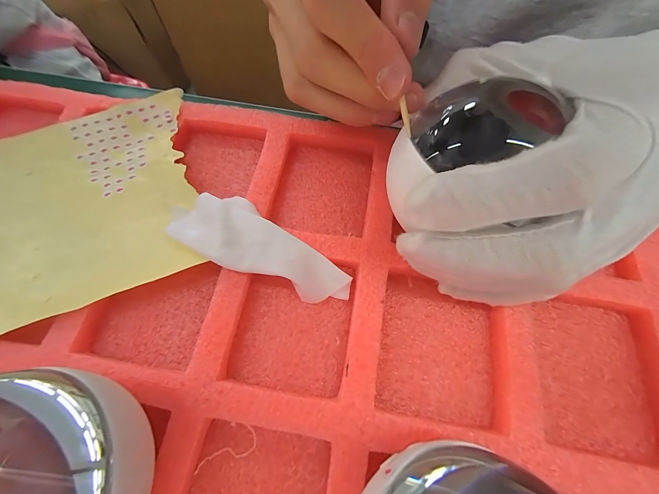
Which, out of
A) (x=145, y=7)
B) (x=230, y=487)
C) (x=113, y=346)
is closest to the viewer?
(x=230, y=487)

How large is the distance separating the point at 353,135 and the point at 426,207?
0.295 ft

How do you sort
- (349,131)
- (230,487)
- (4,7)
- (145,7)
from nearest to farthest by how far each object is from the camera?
(230,487)
(349,131)
(4,7)
(145,7)

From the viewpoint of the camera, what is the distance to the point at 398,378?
5.11 inches

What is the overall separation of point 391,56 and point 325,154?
0.253 feet

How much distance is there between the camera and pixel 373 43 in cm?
10.8

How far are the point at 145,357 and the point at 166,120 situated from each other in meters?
0.14

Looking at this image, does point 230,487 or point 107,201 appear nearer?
point 230,487

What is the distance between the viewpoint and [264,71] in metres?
1.23

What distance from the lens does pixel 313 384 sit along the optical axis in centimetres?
12.9

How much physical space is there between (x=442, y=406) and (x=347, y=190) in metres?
0.12

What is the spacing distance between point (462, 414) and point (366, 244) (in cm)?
8.9

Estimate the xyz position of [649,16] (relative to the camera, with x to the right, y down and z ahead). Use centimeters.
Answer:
(17.6, -12.7, 15.2)

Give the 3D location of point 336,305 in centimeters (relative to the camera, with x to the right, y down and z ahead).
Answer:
(0.4, 3.0, 14.3)

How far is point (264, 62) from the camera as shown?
1.22 m

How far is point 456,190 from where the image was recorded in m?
0.09

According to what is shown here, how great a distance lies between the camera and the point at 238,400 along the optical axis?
0.12m

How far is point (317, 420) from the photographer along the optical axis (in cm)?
11.4

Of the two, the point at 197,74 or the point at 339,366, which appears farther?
the point at 197,74

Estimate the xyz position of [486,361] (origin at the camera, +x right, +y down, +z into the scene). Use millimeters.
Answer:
(75, 55, 132)

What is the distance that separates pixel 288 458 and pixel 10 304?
0.484 feet

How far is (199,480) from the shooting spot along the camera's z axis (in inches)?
4.55

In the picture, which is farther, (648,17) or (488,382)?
(648,17)
